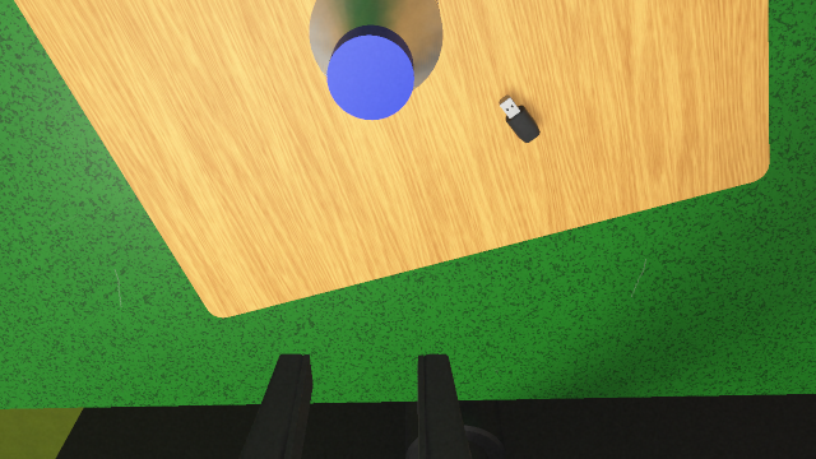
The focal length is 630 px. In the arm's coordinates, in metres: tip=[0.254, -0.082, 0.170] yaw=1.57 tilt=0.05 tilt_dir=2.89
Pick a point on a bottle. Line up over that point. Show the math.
Bottle: at (375, 51)
Spot straight below the gripper: (384, 99)
Offset right in the image: about -0.001 m
Offset up in the image: about 0.035 m
Image right, in the arm's axes = (cos(yaw), sin(yaw)) = (cos(1.57), sin(1.57)) = (0.001, 1.000)
Image up, in the arm's axes = (-sin(yaw), cos(yaw)) = (-1.000, 0.001)
Move = offset right * image right + offset up * image up = -0.001 * (0.001, 1.000) + 0.035 * (-1.000, 0.001) = (-0.035, -0.001) m
Target = tip + move = (0.254, -0.082) + (-0.035, -0.001) = (0.219, -0.083) m
Length of the move = sqrt((-0.035)^2 + (-0.001)^2) = 0.035 m
Lined up before moving (within 0.02 m)? 0.035 >= 0.02, so no
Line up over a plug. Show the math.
Plug: at (519, 120)
Spot straight below the gripper: (384, 99)
Offset right in the image: about 0.081 m
Offset up in the image: about -0.057 m
Image right, in the arm's axes = (cos(yaw), sin(yaw)) = (cos(1.57), sin(1.57)) = (0.001, 1.000)
Image up, in the arm's axes = (-sin(yaw), cos(yaw)) = (-1.000, 0.001)
Move = offset right * image right + offset up * image up = 0.081 * (0.001, 1.000) + (-0.057) * (-1.000, 0.001) = (0.057, 0.081) m
Target = tip + move = (0.254, -0.082) + (0.057, 0.081) = (0.311, -0.001) m
Length of the move = sqrt(0.057^2 + 0.081^2) = 0.099 m
Lined up before moving (within 0.02 m)? 0.099 >= 0.02, so no
